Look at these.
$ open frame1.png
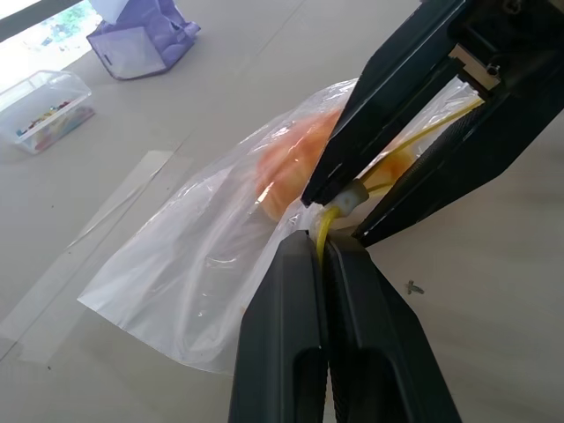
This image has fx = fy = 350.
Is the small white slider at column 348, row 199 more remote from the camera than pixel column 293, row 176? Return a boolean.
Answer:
false
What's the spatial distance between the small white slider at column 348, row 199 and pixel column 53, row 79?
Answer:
about 52.6 centimeters
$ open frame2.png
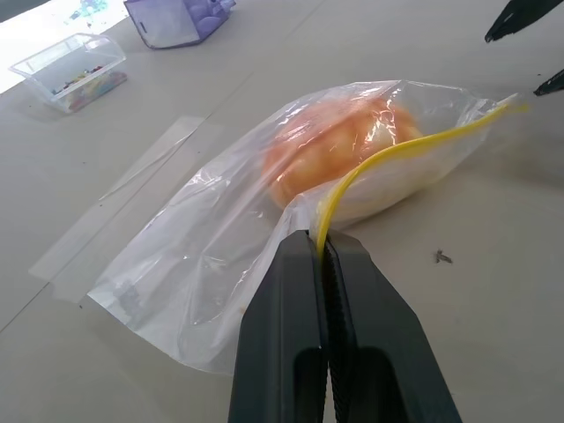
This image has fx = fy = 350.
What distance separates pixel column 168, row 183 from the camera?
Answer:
about 26.8 centimeters
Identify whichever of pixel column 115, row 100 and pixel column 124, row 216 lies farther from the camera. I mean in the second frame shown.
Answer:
pixel column 115, row 100
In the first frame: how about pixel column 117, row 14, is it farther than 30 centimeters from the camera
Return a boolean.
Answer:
true
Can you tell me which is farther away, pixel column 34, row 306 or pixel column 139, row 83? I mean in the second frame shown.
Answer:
pixel column 139, row 83
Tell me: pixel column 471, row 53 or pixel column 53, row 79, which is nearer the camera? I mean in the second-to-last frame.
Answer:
pixel column 471, row 53
